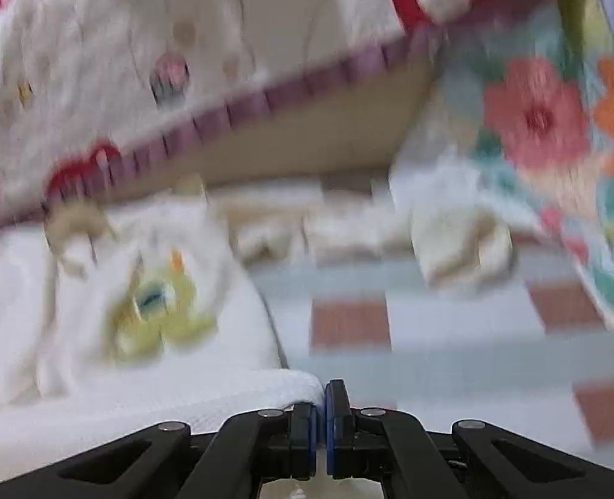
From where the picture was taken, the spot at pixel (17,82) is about 0.630 meters away.
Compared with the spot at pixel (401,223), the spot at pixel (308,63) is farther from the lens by 0.118 meters.
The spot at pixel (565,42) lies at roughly 0.480 meters from the camera.
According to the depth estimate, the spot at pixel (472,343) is 0.337 meters from the camera.
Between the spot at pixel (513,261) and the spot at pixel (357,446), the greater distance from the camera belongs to the spot at pixel (513,261).
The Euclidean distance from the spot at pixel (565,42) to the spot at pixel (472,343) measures 0.434 meters.
